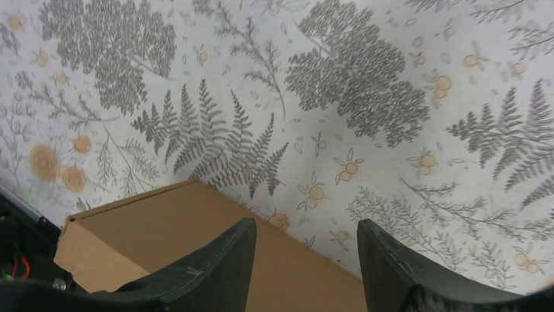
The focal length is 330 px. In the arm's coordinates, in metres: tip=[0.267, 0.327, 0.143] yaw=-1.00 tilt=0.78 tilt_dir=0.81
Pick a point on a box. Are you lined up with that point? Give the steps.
Box: pixel (133, 226)
Going straight down, the gripper lands at: (345, 185)
Offset right in the picture ~ -0.118 m
Offset up in the picture ~ -0.014 m
Picture right, in the arm's axes = (cos(yaw), sin(yaw)) = (cos(-1.00), sin(-1.00)) = (0.540, -0.841)
Picture up, in the arm's axes = (-sin(yaw), cos(yaw)) = (0.841, 0.540)
Move = offset right * picture right + offset up * picture up = -0.118 * (0.540, -0.841) + (-0.014) * (0.841, 0.540) = (-0.075, 0.092) m
New position = tip + move = (0.267, 0.327) + (-0.075, 0.092) = (0.192, 0.419) m
Length of the move = sqrt((-0.075)**2 + 0.092**2) = 0.119 m
Lined up (within 0.02 m)? 0.119 >= 0.02, so no
